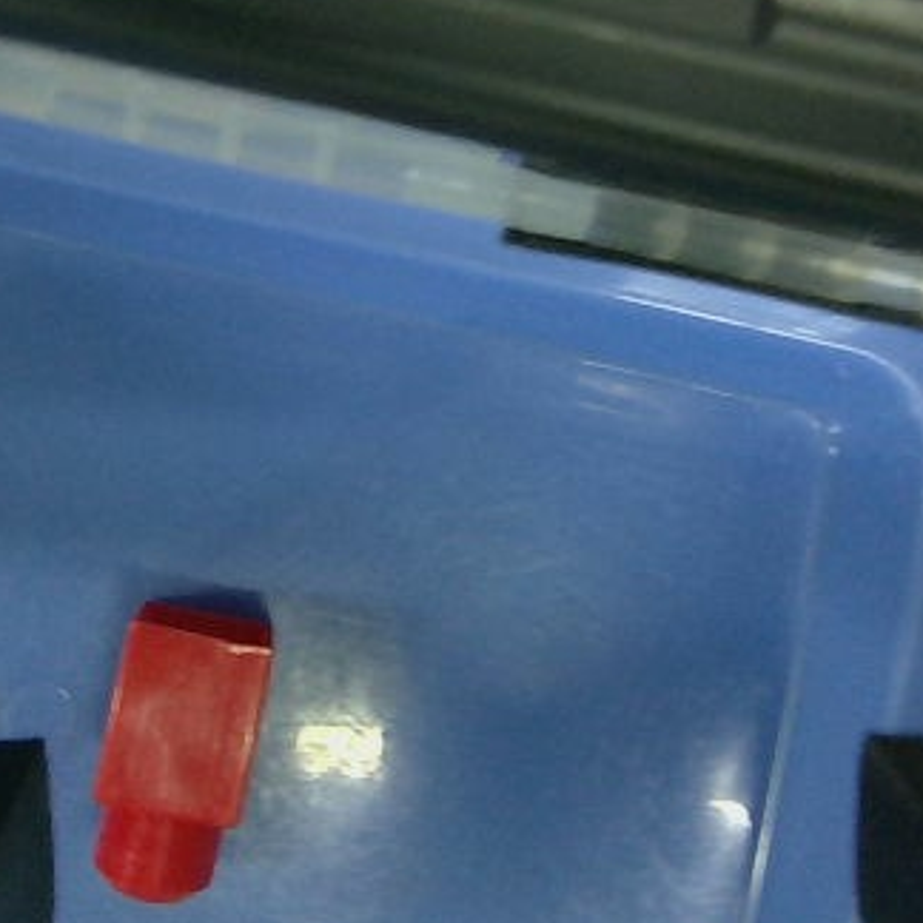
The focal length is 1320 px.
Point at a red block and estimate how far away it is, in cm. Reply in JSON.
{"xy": [195, 673], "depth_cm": 27.8}
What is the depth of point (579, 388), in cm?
31.6
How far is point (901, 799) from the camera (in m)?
0.13
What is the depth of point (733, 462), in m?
0.32
